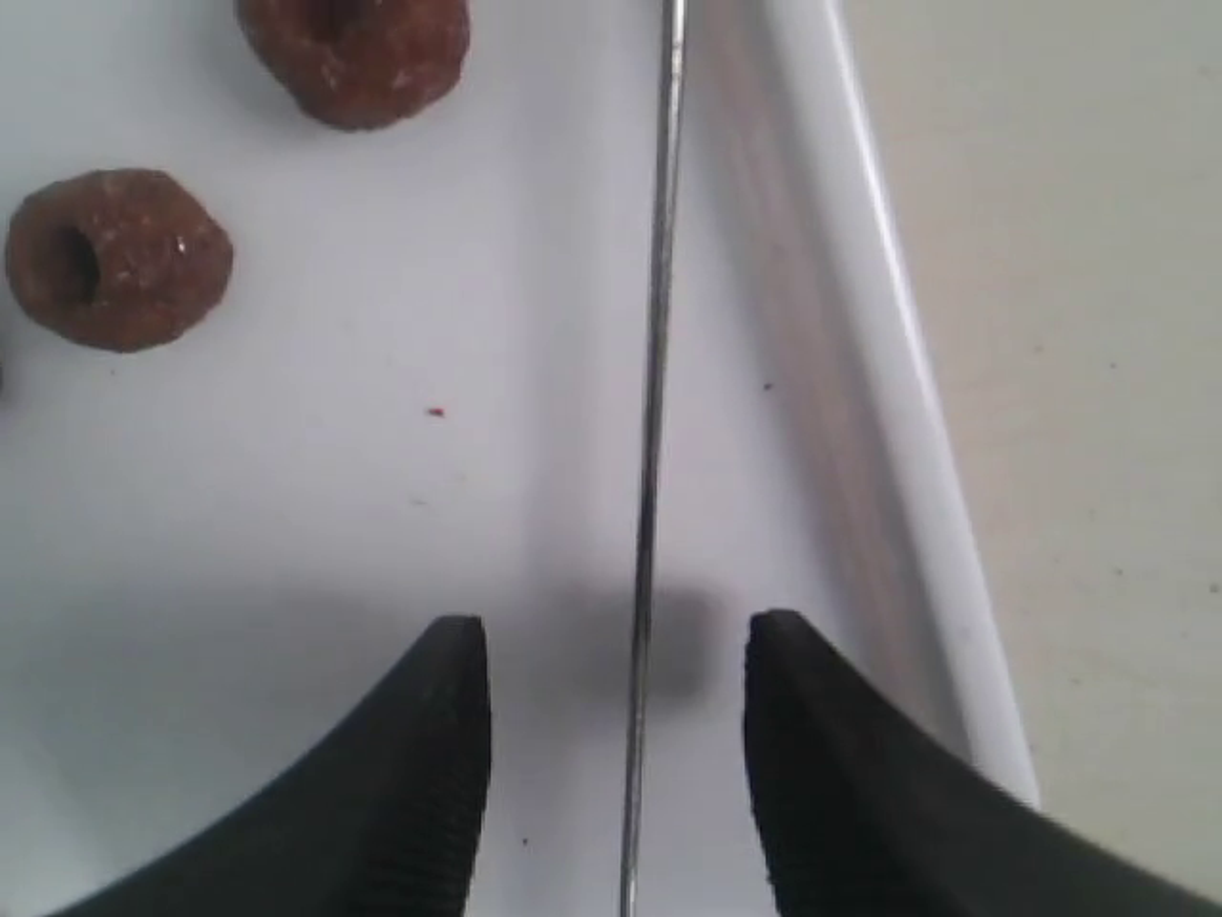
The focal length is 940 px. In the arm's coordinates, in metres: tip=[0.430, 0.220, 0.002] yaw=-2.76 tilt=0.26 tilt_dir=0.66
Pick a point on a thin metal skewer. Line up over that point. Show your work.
Thin metal skewer: at (638, 772)
Spot straight below the gripper: (643, 620)
Gap right in the picture ≈ 0.001 m
Gap up in the picture ≈ -0.028 m
Picture right, in the arm's axes = (cos(yaw), sin(yaw)) = (cos(-2.76), sin(-2.76)) = (-0.928, -0.372)
Picture up, in the arm's axes = (-sin(yaw), cos(yaw)) = (0.372, -0.928)
Move = gap right × picture right + gap up × picture up = 0.001 × (-0.928, -0.372) + (-0.028) × (0.372, -0.928) = (-0.011, 0.026) m
Target = tip + move = (0.430, 0.220) + (-0.011, 0.026) = (0.419, 0.246) m
Distance to move = √((-0.011)² + 0.026²) = 0.028 m
Already lined up (within 0.02 m)? 0.028 ≥ 0.02, so no
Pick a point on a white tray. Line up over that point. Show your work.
White tray: at (243, 511)
Spot straight below the gripper: (643, 620)
Gap right in the picture ≈ -0.064 m
Gap up in the picture ≈ 0.006 m
Picture right, in the arm's axes = (cos(yaw), sin(yaw)) = (cos(-2.76), sin(-2.76)) = (-0.928, -0.372)
Picture up, in the arm's axes = (-sin(yaw), cos(yaw)) = (0.372, -0.928)
Move = gap right × picture right + gap up × picture up = -0.064 × (-0.928, -0.372) + 0.006 × (0.372, -0.928) = (0.062, 0.018) m
Target = tip + move = (0.430, 0.220) + (0.062, 0.018) = (0.492, 0.238) m
Distance to move = √(0.062² + 0.018²) = 0.065 m
Already lined up (within 0.02 m)? 0.065 ≥ 0.02, so no
